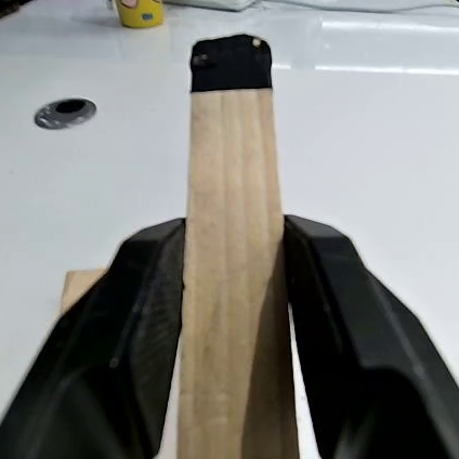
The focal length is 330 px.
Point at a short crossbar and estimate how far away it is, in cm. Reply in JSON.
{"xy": [236, 210], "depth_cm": 9.3}
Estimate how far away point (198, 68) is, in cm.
10.8
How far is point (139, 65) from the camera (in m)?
0.420
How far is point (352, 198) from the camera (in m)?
0.242
